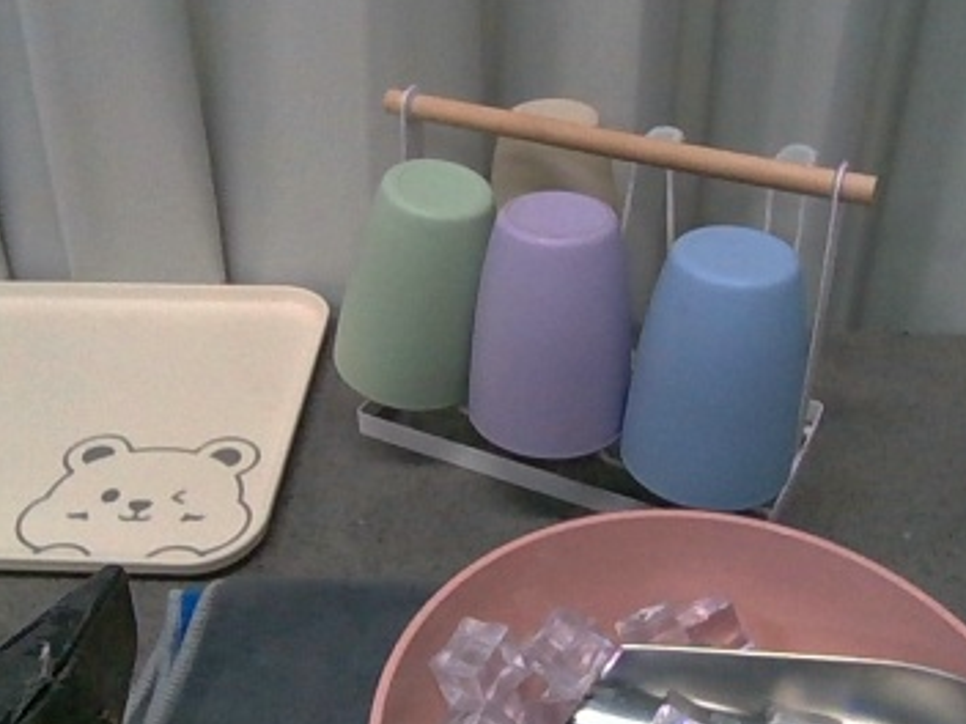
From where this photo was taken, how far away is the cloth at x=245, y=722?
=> Depth: 428 mm.
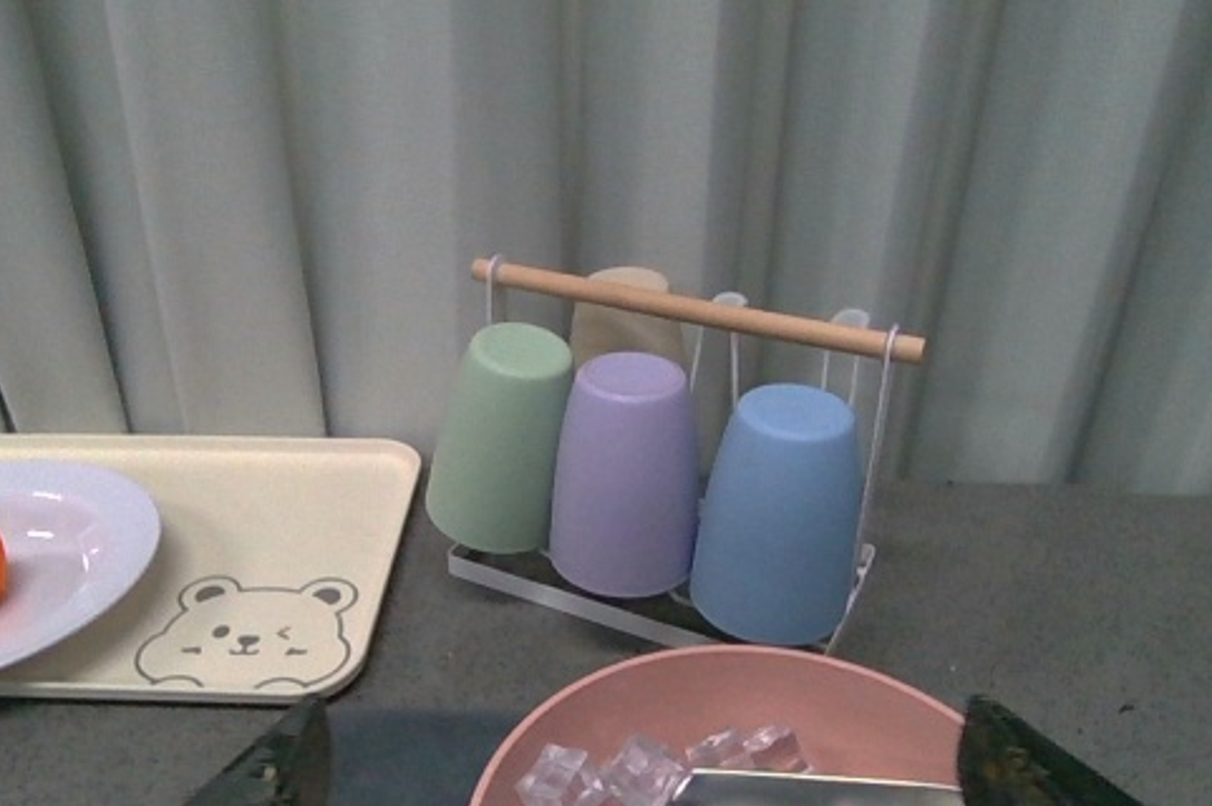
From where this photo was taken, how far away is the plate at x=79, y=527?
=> Depth: 642 mm.
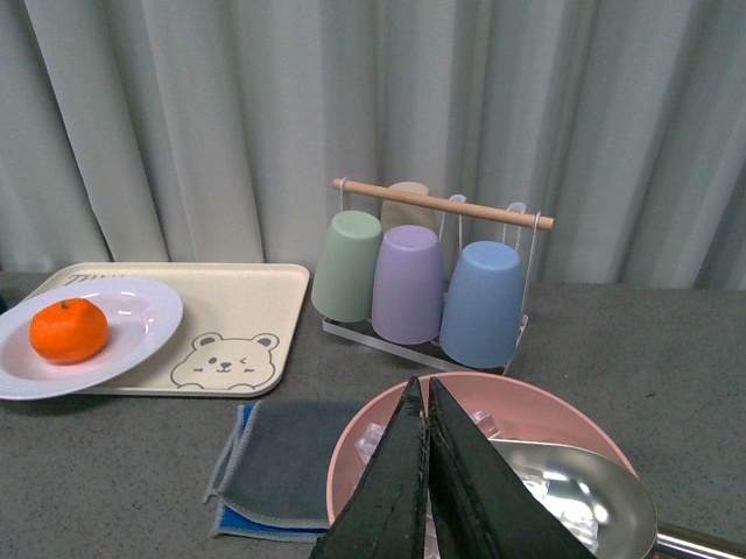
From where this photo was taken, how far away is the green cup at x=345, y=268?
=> Depth: 482 mm.
